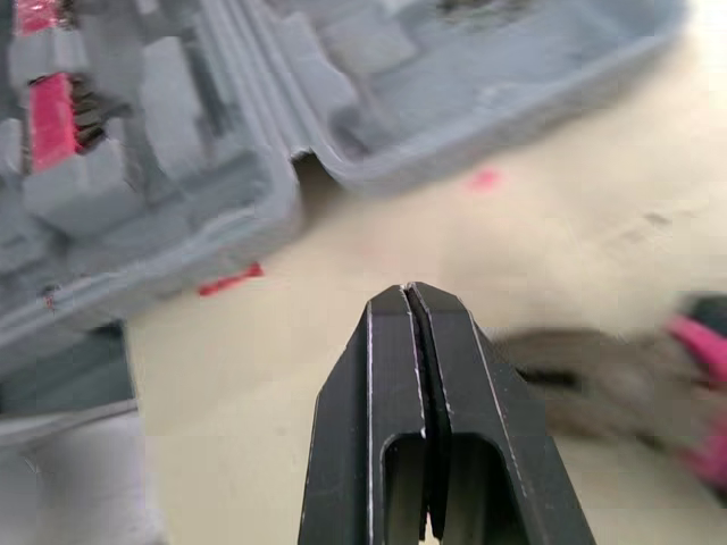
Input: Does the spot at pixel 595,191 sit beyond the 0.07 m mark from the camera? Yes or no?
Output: yes
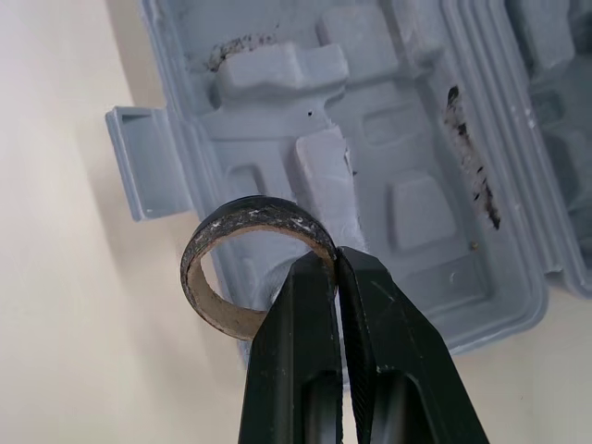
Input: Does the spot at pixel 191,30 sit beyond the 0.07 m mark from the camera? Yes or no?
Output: yes
